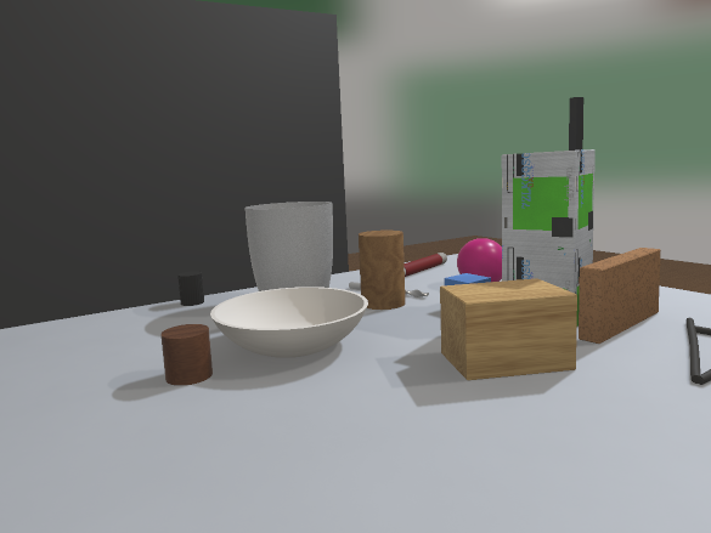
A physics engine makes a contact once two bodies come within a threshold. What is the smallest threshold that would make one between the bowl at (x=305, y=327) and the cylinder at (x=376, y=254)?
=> 5.2 cm
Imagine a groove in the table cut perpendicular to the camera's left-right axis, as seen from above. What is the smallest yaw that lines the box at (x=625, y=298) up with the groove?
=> 49°
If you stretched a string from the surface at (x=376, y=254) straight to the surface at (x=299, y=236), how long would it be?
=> 7.2 cm
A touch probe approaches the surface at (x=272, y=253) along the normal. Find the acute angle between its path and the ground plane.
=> 4°
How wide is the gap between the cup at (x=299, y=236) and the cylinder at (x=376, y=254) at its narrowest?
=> 2.6 cm
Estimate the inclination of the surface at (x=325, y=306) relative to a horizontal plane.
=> 51°
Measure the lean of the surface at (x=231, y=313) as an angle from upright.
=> 32°
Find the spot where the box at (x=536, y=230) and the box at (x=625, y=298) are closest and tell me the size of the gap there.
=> 1.1 cm
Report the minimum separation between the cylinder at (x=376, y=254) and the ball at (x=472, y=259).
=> 7.3 cm
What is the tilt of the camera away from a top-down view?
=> 79°
